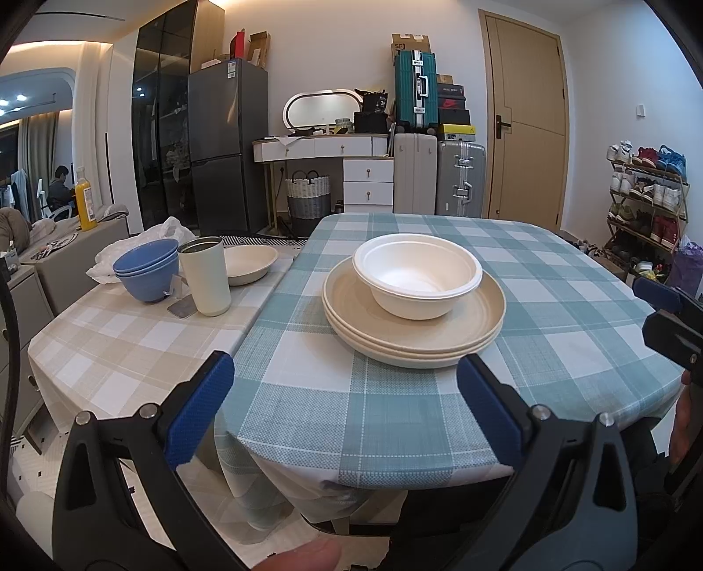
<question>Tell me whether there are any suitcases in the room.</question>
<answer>Yes, there are.</answer>
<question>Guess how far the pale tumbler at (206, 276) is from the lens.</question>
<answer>46.2 cm</answer>
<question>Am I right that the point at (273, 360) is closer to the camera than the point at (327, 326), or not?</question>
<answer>yes</answer>
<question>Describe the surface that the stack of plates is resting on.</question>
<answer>A table with a blue-and-white checked tablecloth</answer>
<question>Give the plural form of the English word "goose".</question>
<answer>Geese</answer>
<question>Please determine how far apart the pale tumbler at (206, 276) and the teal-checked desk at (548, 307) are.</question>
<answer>61.8 cm</answer>
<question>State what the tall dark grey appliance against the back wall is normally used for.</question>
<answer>It is a refrigerator, used to keep food and drinks cold.</answer>
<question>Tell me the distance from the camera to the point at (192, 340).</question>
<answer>44.3 cm</answer>
